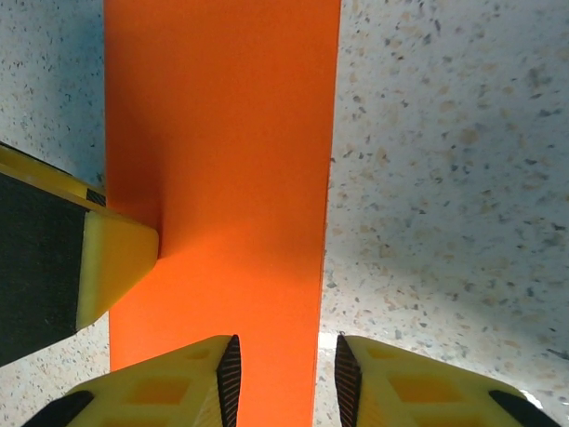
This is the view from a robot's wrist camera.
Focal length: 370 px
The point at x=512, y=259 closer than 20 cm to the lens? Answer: Yes
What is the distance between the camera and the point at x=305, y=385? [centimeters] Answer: 13.5
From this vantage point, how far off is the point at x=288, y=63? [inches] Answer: 4.8
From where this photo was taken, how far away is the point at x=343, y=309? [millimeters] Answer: 124
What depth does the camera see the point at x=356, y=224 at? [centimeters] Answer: 11.9
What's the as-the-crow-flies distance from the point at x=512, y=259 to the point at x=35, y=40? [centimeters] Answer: 24.2
